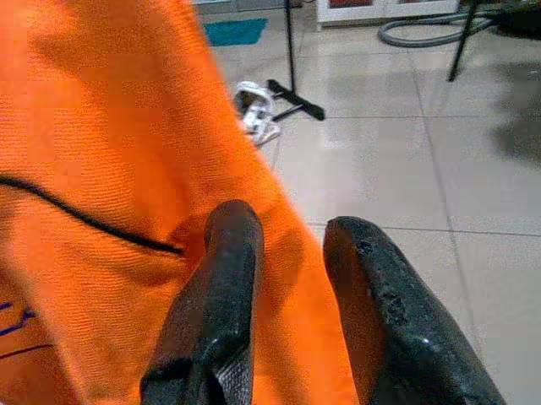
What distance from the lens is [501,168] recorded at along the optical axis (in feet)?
3.190

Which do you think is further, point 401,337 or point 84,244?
point 84,244

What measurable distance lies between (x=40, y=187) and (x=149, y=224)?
0.030 metres

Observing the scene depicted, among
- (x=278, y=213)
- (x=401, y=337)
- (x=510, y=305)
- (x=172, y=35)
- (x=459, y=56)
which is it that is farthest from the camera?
(x=459, y=56)

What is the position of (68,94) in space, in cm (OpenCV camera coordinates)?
(-5.5, -2.9, 9.1)

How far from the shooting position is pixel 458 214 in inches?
35.90

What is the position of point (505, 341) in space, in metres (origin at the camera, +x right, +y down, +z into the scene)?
(0.496, 0.300, 0.719)

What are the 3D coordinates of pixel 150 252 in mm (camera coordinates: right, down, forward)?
(-37, 16, 105)

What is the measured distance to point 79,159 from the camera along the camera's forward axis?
3.58 inches

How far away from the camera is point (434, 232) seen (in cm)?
89.6

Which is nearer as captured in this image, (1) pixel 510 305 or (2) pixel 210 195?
(2) pixel 210 195

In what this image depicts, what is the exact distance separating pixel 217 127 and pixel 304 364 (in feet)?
0.287

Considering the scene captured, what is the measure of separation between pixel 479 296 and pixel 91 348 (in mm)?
894

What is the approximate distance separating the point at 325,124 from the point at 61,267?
1.183m

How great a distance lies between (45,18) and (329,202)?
3.086 ft

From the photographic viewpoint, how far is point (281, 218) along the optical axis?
0.110 metres

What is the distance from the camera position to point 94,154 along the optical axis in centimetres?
9.3

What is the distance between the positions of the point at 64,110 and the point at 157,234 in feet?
0.143

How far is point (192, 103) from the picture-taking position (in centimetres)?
9.4

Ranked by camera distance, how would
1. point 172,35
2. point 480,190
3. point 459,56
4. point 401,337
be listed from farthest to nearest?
1. point 459,56
2. point 480,190
3. point 172,35
4. point 401,337

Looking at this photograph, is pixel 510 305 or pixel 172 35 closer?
pixel 172 35

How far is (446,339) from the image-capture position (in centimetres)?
5.6

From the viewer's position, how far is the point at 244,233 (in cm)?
7.8
